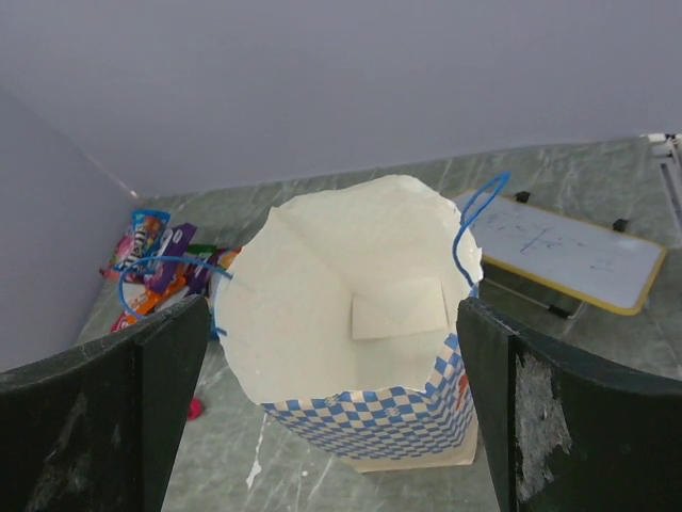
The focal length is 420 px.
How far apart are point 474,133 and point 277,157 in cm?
40.3

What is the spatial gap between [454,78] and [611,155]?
0.296 meters

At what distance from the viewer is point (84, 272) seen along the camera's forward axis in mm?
950

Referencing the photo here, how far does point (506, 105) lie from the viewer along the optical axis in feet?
2.280

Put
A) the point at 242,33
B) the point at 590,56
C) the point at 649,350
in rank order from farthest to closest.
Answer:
the point at 242,33, the point at 590,56, the point at 649,350

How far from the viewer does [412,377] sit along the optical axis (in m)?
0.609

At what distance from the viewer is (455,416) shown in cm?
40.1

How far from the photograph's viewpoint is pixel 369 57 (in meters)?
0.657

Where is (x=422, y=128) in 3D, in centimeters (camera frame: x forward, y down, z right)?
(76.8, -22.8, 13.5)

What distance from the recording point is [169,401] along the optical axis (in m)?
0.109

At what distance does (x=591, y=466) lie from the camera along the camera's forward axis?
7.1 centimetres

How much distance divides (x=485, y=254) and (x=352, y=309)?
261 millimetres

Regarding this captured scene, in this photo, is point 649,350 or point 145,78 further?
point 145,78

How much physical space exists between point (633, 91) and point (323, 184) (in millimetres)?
563

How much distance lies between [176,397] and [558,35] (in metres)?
0.674

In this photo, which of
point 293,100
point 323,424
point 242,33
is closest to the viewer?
point 323,424

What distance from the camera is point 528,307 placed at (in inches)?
23.95

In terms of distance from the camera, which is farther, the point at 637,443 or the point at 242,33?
the point at 242,33

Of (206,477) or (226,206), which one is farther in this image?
(226,206)

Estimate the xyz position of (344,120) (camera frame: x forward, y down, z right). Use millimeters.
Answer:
(777, -246, -8)

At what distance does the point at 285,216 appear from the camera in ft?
1.667

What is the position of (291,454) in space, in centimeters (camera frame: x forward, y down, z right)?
(60.7, 29.4, -8.4)

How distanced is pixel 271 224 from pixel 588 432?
457 mm
